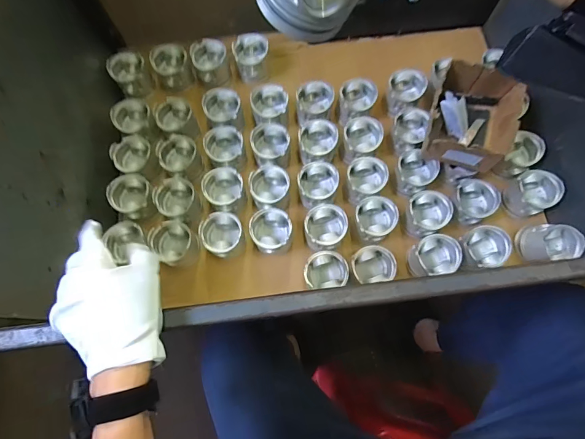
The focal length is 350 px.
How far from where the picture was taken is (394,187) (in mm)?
855

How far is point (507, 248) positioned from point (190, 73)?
2.926 ft

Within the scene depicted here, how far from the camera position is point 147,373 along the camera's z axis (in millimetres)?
303

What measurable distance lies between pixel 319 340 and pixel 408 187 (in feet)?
1.468

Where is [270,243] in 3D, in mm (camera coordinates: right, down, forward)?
(-49, 51, 757)

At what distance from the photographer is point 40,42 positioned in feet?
2.232

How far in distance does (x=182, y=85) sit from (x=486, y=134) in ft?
2.547

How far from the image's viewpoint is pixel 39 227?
590mm

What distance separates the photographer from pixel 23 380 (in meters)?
1.101

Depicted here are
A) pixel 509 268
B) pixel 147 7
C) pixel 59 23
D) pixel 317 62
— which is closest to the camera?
pixel 509 268

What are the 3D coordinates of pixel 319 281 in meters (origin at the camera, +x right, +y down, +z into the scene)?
(0.062, 0.141, 0.785)

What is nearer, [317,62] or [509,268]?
[509,268]

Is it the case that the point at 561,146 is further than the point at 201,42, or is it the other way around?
the point at 201,42

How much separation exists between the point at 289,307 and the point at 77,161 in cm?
63.8

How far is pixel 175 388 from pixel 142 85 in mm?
801

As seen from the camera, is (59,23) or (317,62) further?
(317,62)

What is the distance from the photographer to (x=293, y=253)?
830 mm

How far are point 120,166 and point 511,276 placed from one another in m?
0.809

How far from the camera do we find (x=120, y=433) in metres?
0.281

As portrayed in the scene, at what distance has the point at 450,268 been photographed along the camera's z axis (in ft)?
2.446

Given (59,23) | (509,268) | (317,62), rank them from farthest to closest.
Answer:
1. (317,62)
2. (59,23)
3. (509,268)

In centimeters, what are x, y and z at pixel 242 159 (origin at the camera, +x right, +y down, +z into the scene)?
(-12.5, -14.9, 86.8)

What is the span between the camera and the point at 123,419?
0.287 metres
